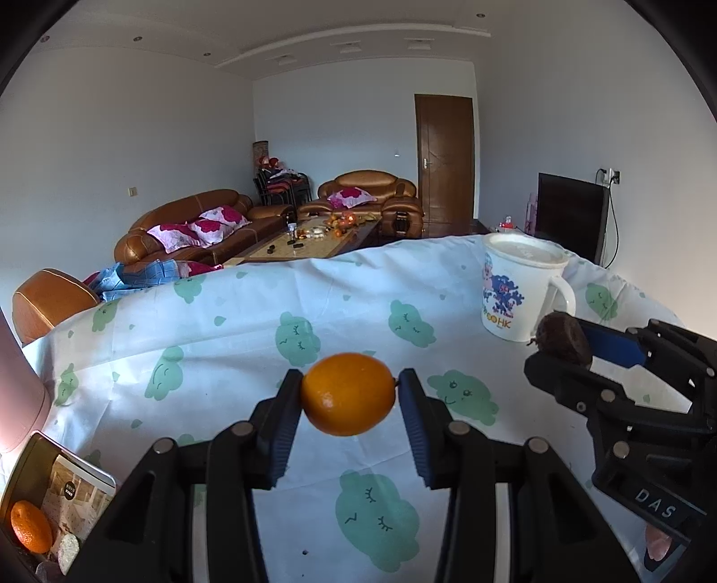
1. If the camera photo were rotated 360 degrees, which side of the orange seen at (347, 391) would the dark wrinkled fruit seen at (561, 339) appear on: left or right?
right
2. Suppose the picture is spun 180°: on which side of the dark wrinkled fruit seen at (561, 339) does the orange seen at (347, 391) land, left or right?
right
